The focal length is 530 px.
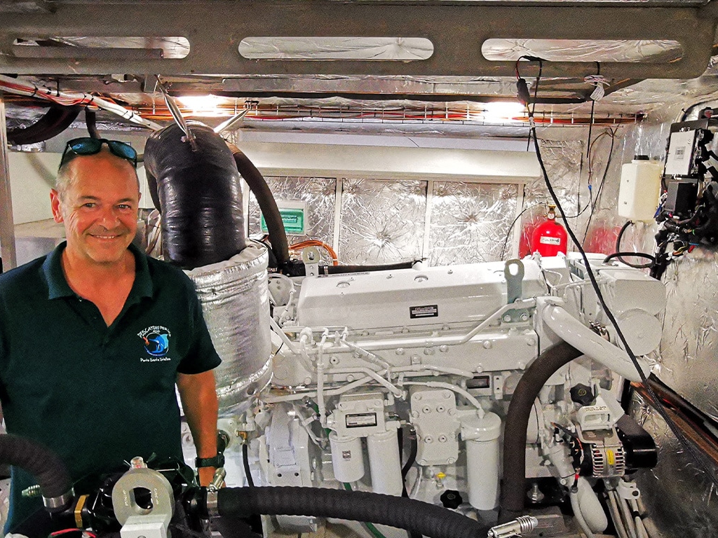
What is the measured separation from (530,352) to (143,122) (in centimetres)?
280

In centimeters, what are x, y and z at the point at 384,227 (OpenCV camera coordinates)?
(24, -38, 487)

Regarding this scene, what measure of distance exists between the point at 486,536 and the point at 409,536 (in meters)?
1.00

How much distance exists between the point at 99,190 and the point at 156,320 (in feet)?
1.24

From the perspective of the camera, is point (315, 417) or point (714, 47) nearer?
point (714, 47)

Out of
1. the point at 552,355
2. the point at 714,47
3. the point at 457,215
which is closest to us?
the point at 714,47

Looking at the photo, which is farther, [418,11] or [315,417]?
[315,417]

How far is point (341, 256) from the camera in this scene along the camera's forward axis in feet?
16.2

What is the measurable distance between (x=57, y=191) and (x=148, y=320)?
42cm

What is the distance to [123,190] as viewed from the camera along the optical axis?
142cm

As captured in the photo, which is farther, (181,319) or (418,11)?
(181,319)

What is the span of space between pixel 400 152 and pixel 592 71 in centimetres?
313

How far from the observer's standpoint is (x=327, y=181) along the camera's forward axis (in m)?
4.84

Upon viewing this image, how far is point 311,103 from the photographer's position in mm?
3387

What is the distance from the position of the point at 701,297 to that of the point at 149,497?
2599 millimetres

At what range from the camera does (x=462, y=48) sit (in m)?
1.28

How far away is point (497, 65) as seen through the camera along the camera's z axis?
52.6 inches

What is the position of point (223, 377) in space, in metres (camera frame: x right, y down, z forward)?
(-0.46, 0.37, 1.80)

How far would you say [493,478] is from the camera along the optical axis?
233 cm

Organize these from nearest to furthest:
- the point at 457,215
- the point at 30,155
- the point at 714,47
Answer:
the point at 714,47 → the point at 30,155 → the point at 457,215

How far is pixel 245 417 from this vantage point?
7.70ft

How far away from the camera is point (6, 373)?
4.43ft

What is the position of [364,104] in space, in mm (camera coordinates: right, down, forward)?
(37, -1013, 3260)
